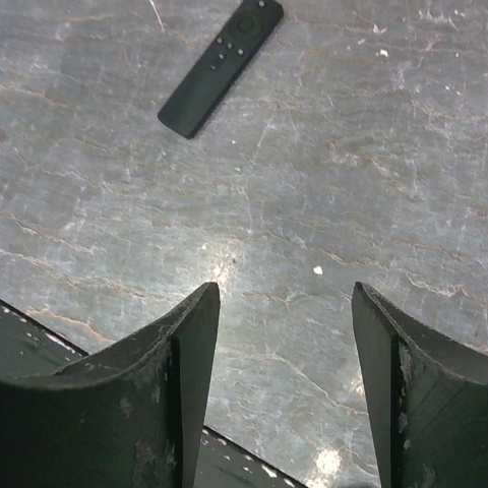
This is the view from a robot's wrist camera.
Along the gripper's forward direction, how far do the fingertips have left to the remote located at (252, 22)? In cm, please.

30.2 cm along the approach axis.

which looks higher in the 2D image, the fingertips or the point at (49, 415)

In the 2D image, the fingertips appear higher than the point at (49, 415).

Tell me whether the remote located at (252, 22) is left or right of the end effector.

That's left.

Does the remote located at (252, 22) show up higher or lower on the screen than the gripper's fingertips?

In the 2D image, the remote located at (252, 22) appears higher than the gripper's fingertips.

